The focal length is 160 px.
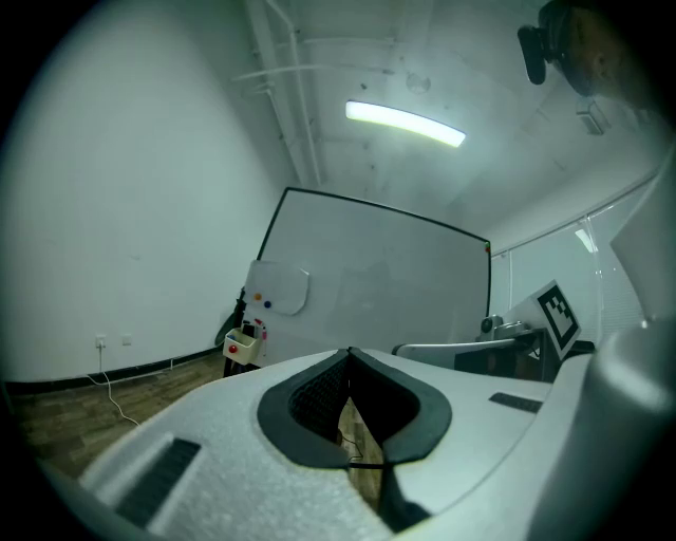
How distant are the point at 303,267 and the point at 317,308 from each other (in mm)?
187

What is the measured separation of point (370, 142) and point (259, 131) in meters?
1.58

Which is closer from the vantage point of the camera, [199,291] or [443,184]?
[199,291]

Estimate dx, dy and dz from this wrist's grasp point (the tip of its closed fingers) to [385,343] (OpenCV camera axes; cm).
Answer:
(18.3, 26.1, 52.7)

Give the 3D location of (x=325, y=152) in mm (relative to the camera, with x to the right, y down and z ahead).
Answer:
(-243, -1987, 2317)

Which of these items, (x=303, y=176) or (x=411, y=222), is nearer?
(x=411, y=222)

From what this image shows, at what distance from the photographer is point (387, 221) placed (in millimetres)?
752

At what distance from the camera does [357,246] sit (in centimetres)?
72.3

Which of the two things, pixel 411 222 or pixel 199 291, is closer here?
pixel 411 222

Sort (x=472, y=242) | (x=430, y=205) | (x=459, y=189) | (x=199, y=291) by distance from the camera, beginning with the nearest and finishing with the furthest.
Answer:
(x=472, y=242)
(x=199, y=291)
(x=459, y=189)
(x=430, y=205)

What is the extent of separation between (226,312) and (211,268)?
0.77 meters

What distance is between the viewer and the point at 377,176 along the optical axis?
251.0 cm

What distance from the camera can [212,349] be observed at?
1.81 m

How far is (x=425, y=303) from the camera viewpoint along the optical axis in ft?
2.22

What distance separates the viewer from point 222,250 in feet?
5.78

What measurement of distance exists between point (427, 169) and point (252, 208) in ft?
9.05

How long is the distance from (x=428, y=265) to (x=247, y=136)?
244.2cm

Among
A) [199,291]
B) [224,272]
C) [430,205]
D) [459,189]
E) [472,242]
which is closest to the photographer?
[472,242]

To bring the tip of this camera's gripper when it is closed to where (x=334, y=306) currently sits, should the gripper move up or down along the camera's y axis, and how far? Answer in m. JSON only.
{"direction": "down", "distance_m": 0.100}

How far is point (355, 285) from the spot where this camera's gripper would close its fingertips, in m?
0.58

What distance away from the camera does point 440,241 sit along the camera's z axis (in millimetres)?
740

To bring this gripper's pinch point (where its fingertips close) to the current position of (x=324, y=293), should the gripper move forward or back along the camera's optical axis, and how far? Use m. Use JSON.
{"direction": "forward", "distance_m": 0.567}

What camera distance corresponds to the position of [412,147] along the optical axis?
1.84m

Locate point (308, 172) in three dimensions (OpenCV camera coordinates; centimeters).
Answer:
(-59.5, -186.2, 271.9)

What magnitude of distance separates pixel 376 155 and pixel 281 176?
1.71m

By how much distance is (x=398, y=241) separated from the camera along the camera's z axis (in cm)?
73.3

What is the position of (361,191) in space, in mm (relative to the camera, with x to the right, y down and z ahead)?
(420, -1560, 2939)
